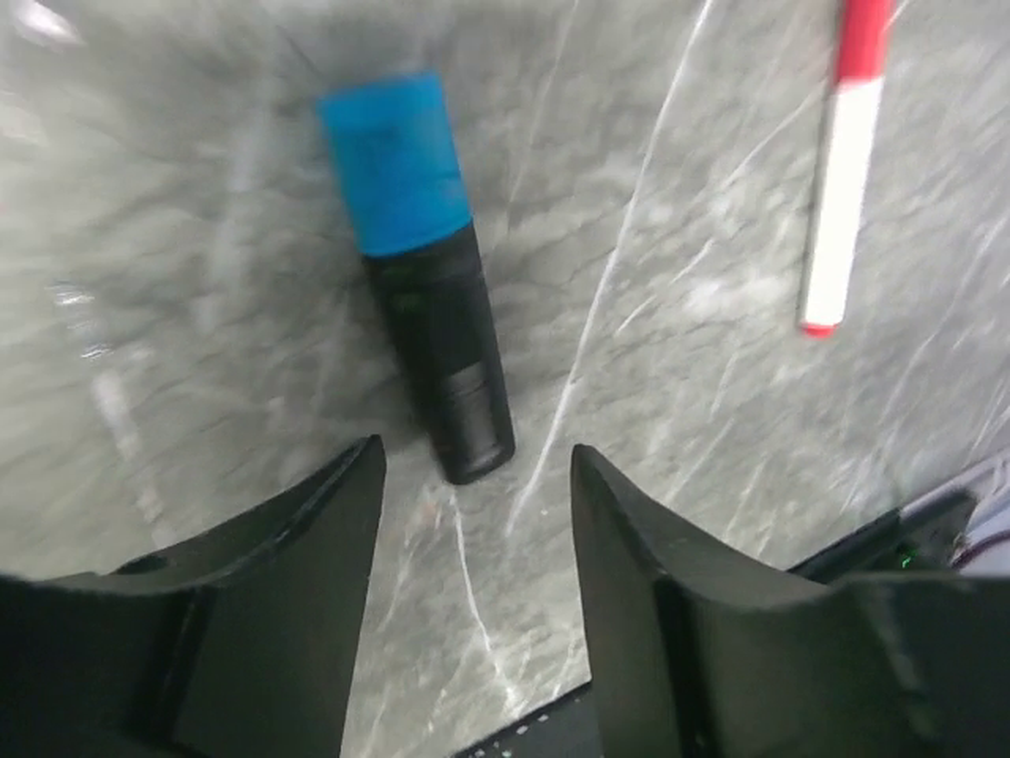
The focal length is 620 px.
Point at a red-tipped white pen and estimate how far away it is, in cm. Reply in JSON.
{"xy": [843, 172], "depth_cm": 21.2}
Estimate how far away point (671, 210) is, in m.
0.19
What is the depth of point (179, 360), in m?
0.14
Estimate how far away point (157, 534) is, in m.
0.15
